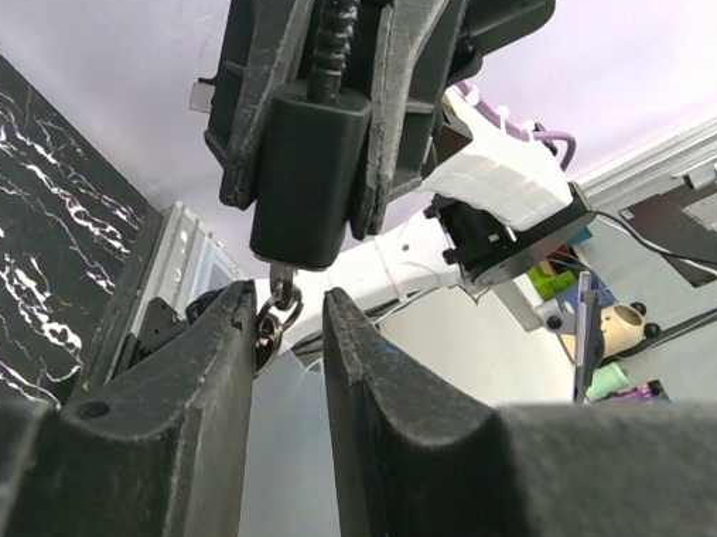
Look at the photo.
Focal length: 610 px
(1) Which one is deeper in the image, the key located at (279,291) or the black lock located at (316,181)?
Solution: the key
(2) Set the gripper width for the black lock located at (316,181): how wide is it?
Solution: 0.019 m
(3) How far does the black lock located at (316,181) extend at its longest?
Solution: 0.032 m
